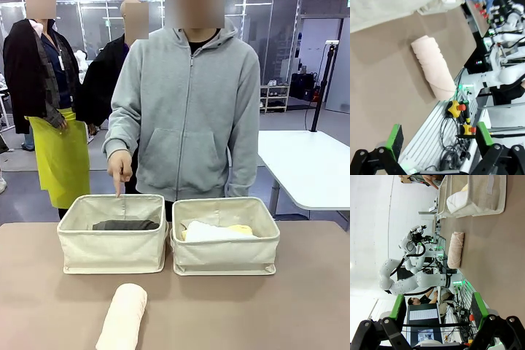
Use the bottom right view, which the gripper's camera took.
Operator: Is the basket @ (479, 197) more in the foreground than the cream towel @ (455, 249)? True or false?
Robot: true
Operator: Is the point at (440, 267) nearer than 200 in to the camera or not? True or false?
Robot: true
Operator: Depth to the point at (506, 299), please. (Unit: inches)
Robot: Approximately 13.1 in.
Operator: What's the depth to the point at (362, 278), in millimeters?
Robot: Approximately 4683 mm.
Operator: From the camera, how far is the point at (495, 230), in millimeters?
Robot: It's 411 mm away.
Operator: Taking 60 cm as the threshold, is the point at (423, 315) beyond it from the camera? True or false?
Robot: true
